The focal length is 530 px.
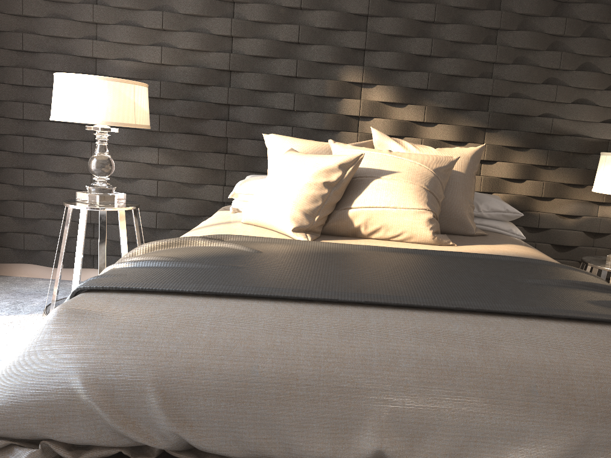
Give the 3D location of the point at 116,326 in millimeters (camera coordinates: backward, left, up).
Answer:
(-1337, 453, -234)

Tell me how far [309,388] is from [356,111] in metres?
2.29

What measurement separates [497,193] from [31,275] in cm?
303

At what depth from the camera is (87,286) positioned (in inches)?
59.4

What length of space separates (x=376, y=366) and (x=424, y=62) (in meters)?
2.43

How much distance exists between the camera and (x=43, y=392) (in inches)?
49.1

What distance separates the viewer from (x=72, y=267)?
351 cm

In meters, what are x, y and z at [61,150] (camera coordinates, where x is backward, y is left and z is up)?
(-3.41, 1.47, 0.48)

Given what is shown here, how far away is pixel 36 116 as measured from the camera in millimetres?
3362

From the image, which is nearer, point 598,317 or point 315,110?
point 598,317

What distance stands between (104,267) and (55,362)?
1558mm

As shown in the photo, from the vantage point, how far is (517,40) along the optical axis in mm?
3096

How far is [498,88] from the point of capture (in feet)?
10.3

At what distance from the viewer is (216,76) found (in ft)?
10.7

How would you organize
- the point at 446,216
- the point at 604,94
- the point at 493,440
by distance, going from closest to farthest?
the point at 493,440
the point at 446,216
the point at 604,94

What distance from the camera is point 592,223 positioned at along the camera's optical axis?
127 inches

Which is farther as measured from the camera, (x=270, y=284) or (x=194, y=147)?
(x=194, y=147)

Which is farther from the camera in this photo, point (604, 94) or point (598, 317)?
point (604, 94)

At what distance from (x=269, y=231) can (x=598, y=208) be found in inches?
88.1

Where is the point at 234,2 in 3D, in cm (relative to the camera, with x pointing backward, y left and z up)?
(-323, 42, 136)

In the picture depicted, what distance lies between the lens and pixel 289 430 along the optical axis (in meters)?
1.21

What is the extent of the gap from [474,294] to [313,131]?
78.4 inches

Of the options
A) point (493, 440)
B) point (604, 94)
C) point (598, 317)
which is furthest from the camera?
point (604, 94)
